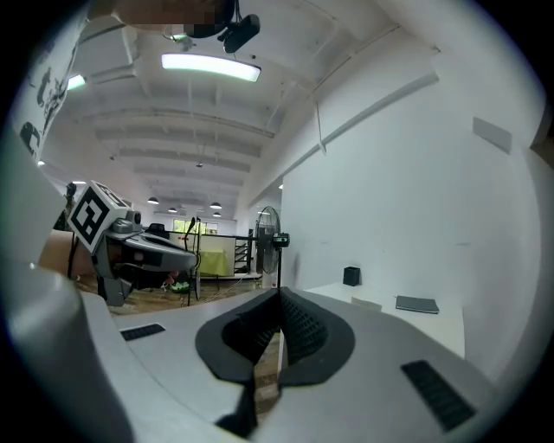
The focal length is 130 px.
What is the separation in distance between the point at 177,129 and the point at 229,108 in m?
1.805

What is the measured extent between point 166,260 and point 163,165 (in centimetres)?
646.6

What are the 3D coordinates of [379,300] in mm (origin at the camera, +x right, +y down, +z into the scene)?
(586, 458, 567)

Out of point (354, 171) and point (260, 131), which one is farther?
point (260, 131)

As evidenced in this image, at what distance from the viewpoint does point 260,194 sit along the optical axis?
3421 mm

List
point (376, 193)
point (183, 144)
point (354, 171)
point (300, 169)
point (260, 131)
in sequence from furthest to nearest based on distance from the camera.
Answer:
point (183, 144)
point (260, 131)
point (300, 169)
point (354, 171)
point (376, 193)

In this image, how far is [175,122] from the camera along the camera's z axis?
7.552 feet

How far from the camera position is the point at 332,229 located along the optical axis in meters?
1.198

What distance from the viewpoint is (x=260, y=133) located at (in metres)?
2.709

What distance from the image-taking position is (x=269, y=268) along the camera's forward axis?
166.1 centimetres

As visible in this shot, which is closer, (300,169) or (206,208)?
(300,169)

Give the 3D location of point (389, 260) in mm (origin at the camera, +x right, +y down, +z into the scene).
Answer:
(740, 257, 685)

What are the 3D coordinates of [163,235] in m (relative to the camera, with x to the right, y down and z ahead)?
(-2.287, 0.293, 2.110)

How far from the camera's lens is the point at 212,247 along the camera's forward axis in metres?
2.607

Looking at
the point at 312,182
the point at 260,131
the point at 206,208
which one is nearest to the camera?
the point at 312,182

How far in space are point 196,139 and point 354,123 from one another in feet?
11.050

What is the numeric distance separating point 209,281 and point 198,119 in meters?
3.649

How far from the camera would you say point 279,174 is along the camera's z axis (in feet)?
7.750

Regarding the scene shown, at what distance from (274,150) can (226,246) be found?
2405mm

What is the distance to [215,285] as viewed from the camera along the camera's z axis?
100.62 inches

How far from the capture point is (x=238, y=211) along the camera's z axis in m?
5.002

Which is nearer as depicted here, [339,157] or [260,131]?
[339,157]

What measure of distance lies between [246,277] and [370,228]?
314.2cm
